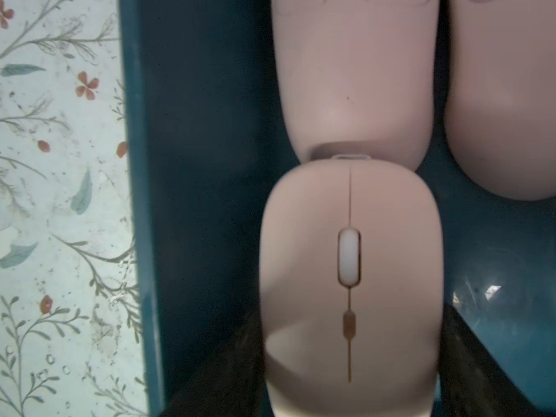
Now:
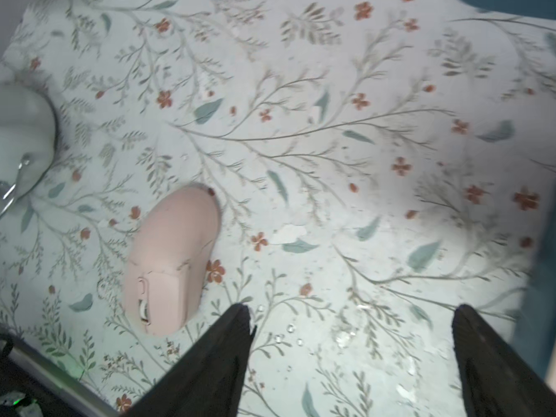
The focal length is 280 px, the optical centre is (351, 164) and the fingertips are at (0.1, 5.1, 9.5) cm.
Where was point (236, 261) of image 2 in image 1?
out of view
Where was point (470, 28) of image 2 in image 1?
out of view
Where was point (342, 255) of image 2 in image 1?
[67, 242]
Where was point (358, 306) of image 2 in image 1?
[109, 298]
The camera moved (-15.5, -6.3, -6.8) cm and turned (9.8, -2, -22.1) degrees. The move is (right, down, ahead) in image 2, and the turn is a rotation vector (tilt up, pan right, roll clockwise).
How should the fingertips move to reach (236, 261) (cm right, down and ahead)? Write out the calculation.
Same point in image 1: out of view, so can't triangulate
Depth ≈ 24.0 cm
Right of the camera ≈ -9.9 cm
Down from the camera ≈ 7.7 cm
Offset = (right, down, depth) - fingertips = (-9.9, 7.7, 24.0) - (0.1, 5.1, 9.5) = (-10.0, 2.6, 14.5) cm
Between the fingers? no
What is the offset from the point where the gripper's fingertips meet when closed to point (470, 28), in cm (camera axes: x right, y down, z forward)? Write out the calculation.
Same point in image 1: out of view, so can't triangulate
Depth ≈ 23.5 cm
Right of the camera ≈ 10.0 cm
Down from the camera ≈ -10.7 cm
Offset = (right, down, depth) - fingertips = (10.0, -10.7, 23.5) - (0.1, 5.1, 9.5) = (9.9, -15.8, 14.0) cm
Between the fingers? no
